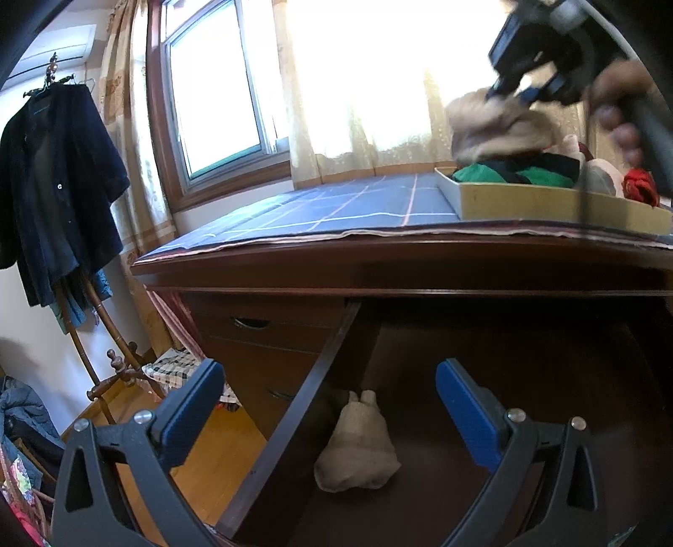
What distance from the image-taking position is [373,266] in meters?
0.199

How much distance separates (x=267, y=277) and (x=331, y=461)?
173 millimetres

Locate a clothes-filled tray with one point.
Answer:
(547, 206)

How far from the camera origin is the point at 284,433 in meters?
0.128

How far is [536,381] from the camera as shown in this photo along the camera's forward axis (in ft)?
0.613

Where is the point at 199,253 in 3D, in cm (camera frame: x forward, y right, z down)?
(26.7, -14.9, -3.9)

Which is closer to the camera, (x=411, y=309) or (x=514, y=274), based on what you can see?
(x=514, y=274)

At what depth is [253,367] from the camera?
0.409 metres

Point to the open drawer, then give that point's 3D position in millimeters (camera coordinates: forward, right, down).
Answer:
[427, 428], at (185, 84, 119)

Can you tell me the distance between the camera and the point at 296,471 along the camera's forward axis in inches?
4.97

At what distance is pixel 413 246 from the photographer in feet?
0.570

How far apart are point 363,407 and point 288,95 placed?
0.814 m

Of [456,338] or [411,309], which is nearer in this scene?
[456,338]

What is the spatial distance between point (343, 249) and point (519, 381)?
220 millimetres

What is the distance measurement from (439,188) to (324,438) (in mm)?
363

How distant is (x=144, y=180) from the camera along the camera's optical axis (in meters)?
0.926

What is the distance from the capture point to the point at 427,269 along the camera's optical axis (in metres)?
0.184

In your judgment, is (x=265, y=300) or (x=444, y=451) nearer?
(x=444, y=451)

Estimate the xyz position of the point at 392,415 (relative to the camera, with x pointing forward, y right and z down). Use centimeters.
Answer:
(20.7, 5.7, 11.4)
